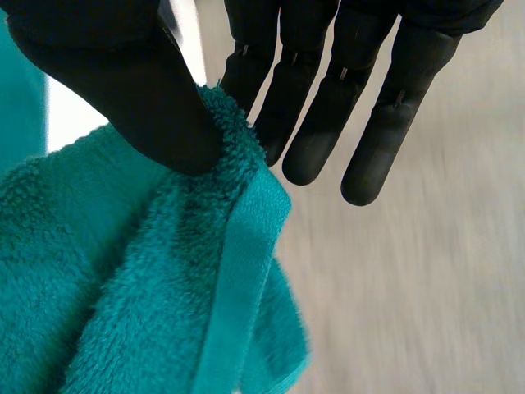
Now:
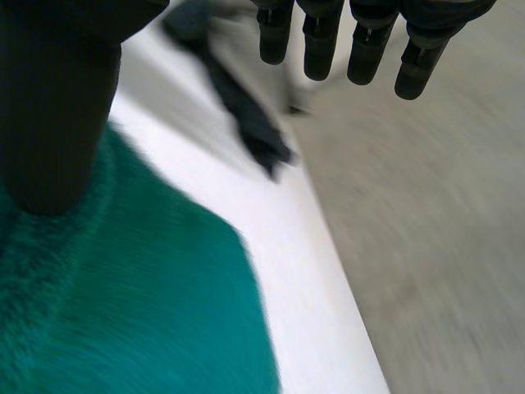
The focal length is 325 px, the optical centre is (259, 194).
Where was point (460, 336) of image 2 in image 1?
[302, 236]
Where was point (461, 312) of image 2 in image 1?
[309, 216]
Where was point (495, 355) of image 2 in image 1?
[324, 252]
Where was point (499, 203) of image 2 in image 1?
[365, 125]
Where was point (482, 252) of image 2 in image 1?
[340, 166]
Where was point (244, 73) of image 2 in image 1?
out of view
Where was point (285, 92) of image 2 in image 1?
out of view
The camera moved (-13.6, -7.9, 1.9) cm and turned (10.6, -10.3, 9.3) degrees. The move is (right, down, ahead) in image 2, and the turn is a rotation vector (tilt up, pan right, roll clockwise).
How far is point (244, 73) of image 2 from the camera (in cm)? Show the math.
In image 1: out of view, so can't triangulate
Depth ~ 47.6 cm
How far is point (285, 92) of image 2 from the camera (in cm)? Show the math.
In image 1: out of view, so can't triangulate
Depth ~ 62.4 cm
